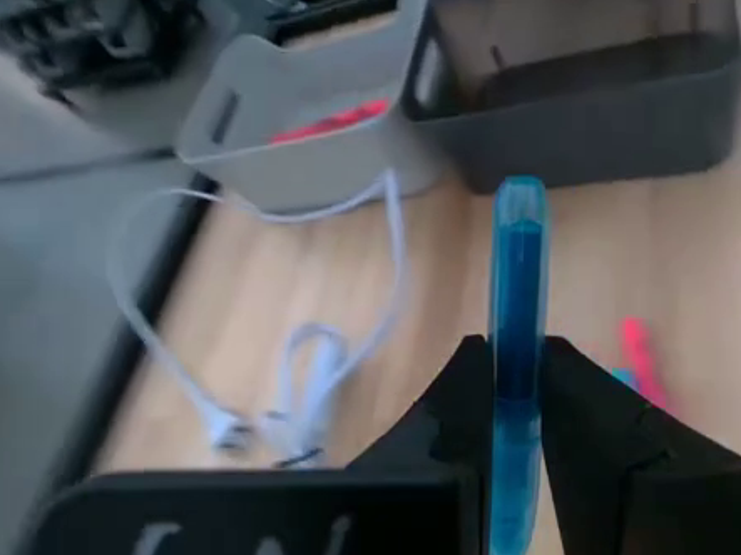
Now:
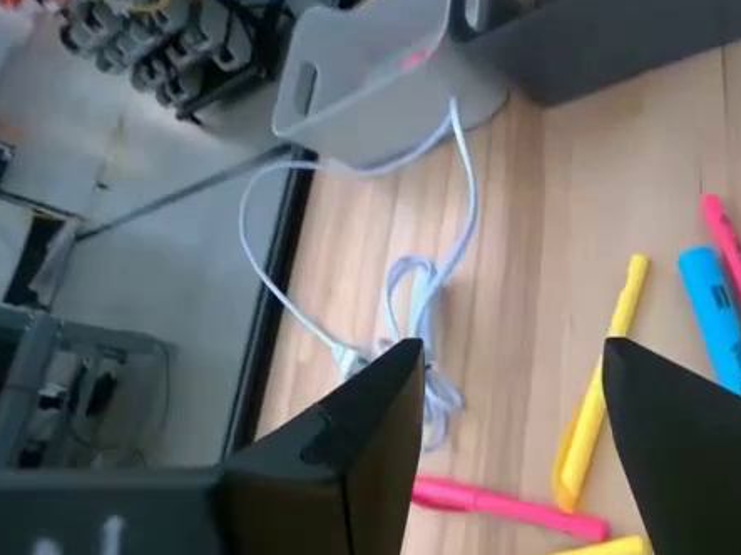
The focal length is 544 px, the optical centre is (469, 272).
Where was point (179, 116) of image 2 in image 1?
[44, 90]
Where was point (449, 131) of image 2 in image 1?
[377, 198]
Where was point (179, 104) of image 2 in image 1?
[47, 78]
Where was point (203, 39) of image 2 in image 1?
[93, 17]
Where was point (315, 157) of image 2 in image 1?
[216, 188]
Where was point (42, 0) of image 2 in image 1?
out of view
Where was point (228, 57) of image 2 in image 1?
[119, 44]
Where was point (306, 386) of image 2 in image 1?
[159, 450]
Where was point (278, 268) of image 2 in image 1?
[150, 303]
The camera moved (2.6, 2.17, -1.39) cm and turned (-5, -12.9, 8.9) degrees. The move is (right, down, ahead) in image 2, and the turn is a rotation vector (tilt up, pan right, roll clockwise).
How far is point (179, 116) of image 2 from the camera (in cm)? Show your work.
Match in image 1: (44, 90)
Lens distortion: small
With the camera's turn undone = (44, 90) rotated by (5, 12.9, -8.9) degrees = (183, 117)
Shift in x = 183 - 179 = 4 px, too small to triangulate
Estimated depth: about 326.4 cm
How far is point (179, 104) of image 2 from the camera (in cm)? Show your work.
Match in image 1: (47, 78)
Lens distortion: small
With the camera's turn undone = (47, 78) rotated by (5, 12.9, -8.9) degrees = (184, 106)
Shift in x = 184 - 179 = 5 px, too small to triangulate
Estimated depth: about 313.4 cm
